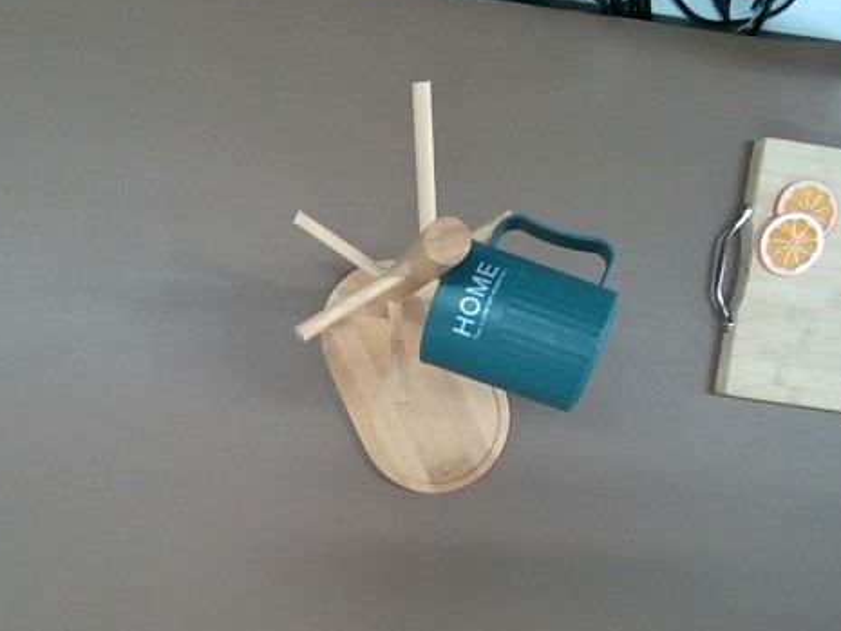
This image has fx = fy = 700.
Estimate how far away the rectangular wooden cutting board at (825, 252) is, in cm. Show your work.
Real span ≈ 23.6 cm
Edges: (805, 405), (840, 150)
Span in pixels = √((840 - 805)² + (405 - 150)²) = 257 px
Depth = focal length × real span / span in pixels = 700 × 23.6 / 257 = 64.3 cm
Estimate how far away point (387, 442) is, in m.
0.64
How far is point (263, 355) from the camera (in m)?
0.64
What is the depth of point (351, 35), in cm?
62.6
